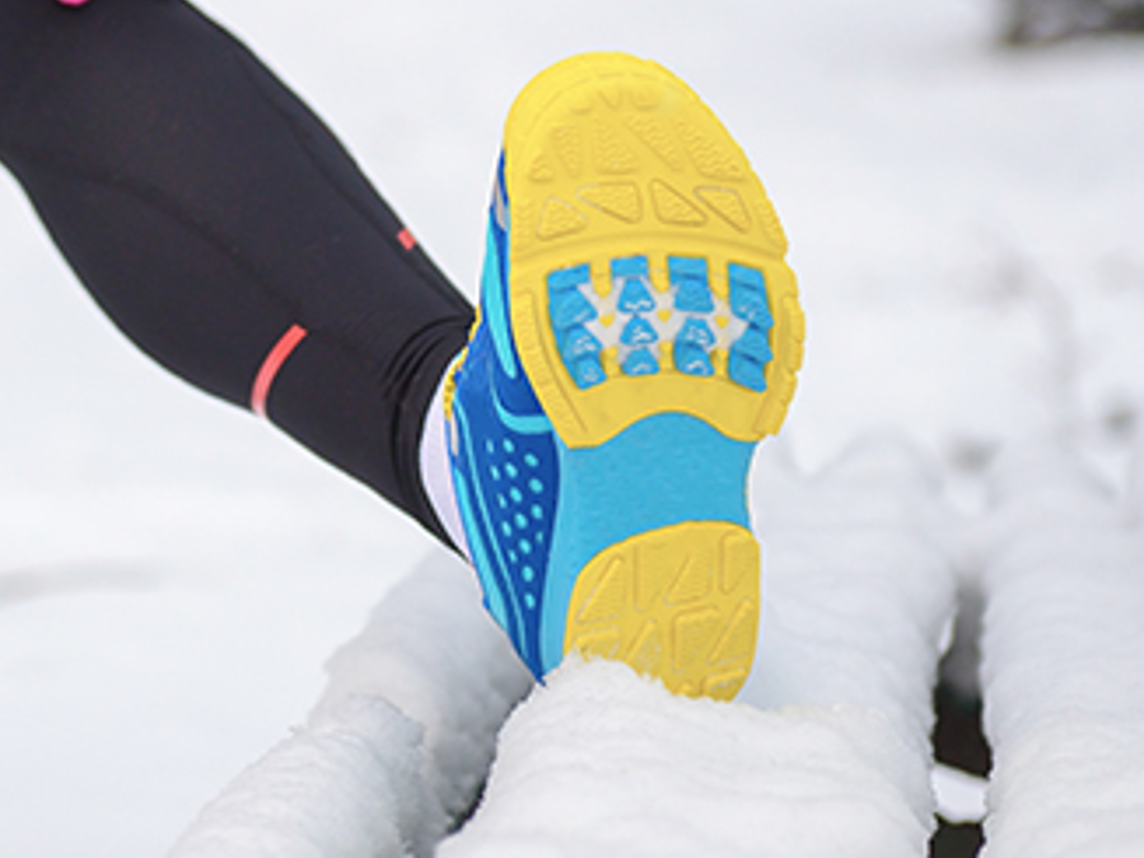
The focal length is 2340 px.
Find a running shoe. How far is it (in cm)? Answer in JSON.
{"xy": [620, 379], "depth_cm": 91.7}
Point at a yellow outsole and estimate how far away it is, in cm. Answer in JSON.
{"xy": [638, 204], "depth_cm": 92.9}
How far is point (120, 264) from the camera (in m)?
0.979
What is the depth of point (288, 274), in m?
0.955
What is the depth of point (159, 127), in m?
0.972
